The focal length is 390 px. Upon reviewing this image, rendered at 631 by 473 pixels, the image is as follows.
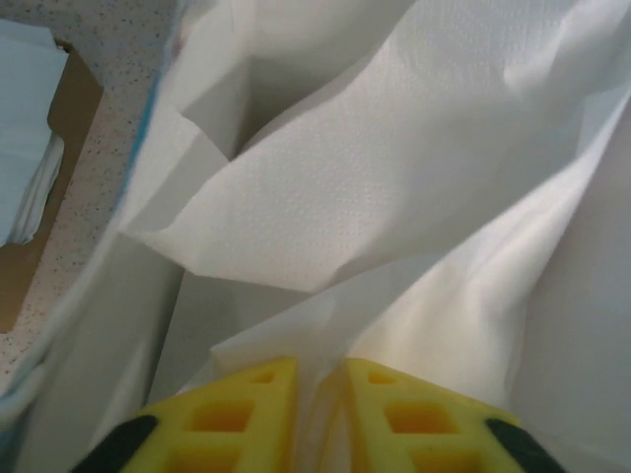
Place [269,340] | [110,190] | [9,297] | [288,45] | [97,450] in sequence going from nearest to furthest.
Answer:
[97,450]
[269,340]
[288,45]
[9,297]
[110,190]

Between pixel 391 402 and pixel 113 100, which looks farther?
pixel 113 100

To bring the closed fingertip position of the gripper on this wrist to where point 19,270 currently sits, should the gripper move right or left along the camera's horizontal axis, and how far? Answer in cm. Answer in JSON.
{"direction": "left", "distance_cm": 20.7}

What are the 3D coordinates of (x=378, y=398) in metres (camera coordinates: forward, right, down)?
(0.069, 0.011, 0.029)

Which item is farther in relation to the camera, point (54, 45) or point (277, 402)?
point (54, 45)

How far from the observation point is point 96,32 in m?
0.330

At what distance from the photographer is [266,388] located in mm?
73

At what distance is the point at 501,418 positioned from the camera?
6.3 cm

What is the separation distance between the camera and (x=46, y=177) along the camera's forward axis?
27.1cm

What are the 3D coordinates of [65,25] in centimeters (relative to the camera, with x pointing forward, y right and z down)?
(32.6, -21.5, -18.1)

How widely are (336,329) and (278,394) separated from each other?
0.021m

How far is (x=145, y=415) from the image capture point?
6.4 cm

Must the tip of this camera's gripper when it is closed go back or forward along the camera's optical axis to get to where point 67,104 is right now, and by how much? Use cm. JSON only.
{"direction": "forward", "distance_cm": 18.1}

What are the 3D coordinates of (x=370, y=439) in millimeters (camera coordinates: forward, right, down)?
(58, 8, 31)

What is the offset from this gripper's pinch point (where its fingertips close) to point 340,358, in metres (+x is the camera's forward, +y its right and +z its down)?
(-0.007, 0.004, -0.007)

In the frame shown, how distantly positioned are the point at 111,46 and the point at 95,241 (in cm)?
17.2

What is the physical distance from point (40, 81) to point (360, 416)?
0.312m

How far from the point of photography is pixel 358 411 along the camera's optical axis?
66 millimetres

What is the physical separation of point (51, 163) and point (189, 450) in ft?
0.941

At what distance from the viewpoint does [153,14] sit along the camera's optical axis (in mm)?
341

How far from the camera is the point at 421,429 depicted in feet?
0.230

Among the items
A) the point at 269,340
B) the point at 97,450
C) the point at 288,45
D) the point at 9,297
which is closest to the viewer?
the point at 97,450

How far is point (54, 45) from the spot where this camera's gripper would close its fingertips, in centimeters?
30.2

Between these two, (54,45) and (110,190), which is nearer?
(54,45)

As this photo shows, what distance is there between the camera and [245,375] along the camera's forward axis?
0.078 metres

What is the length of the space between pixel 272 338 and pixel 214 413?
0.82 inches

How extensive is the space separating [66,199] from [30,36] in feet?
0.378
